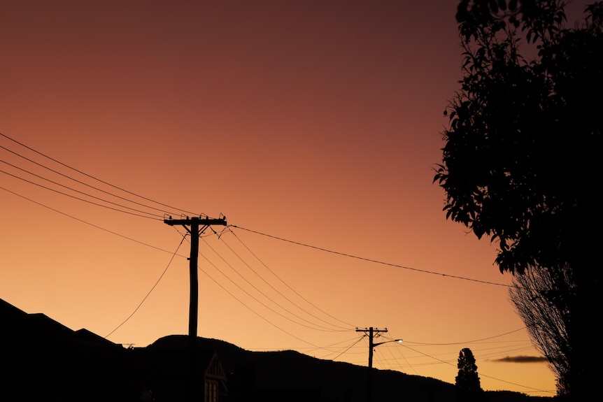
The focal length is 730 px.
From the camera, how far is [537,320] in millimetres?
34000

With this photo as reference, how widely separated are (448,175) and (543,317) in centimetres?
1894

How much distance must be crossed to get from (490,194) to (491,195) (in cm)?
4

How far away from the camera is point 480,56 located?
17.0 m

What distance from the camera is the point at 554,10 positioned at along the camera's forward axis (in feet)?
52.4

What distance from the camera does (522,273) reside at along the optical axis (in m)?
16.3

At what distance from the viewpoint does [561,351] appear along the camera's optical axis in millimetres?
32375

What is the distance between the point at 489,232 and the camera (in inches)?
650

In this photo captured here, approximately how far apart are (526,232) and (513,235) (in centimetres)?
28

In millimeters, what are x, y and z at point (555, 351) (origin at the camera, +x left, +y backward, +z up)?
(-11588, -33094, -6854)

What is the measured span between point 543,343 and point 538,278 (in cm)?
306

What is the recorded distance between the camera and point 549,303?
31.1m

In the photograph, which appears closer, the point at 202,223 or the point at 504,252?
the point at 504,252

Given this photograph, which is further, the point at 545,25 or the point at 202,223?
the point at 202,223

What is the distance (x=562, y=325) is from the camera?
32094 mm

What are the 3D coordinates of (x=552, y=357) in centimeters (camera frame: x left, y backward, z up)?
(-1162, -3356, -724)

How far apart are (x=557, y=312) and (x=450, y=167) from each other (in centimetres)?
1790

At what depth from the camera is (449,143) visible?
655 inches

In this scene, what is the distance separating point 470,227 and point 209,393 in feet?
151

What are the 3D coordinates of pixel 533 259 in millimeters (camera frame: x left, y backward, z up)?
(-5229, -16375, -1309)
